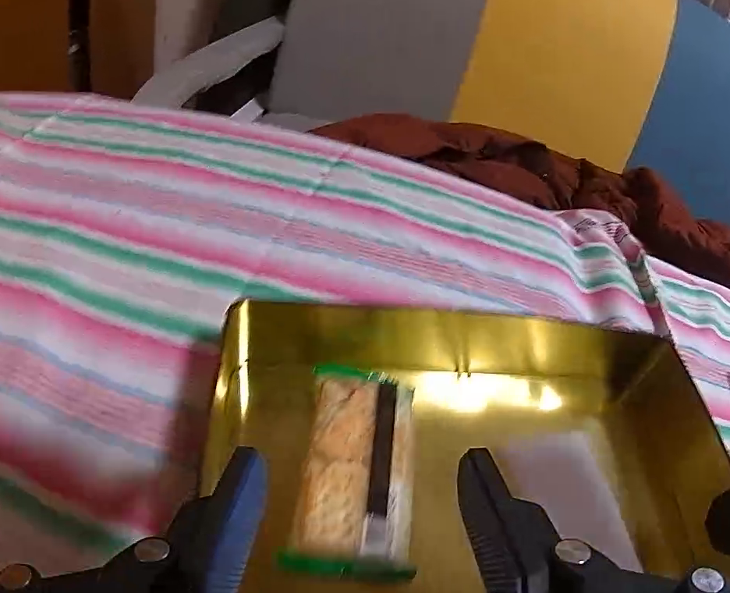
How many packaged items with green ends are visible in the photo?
Only one
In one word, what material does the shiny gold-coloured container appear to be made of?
Metal
Not the pixel distance, the real one: how far is the spot at pixel [575, 488] from the spot at [611, 309]?
0.198 m
Which one is closer up, the spot at [502, 326] or the grey-yellow-blue chair at pixel [528, 19]?
the spot at [502, 326]
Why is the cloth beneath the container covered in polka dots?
The cloth beneath the container is striped rather than covered in polka dots.
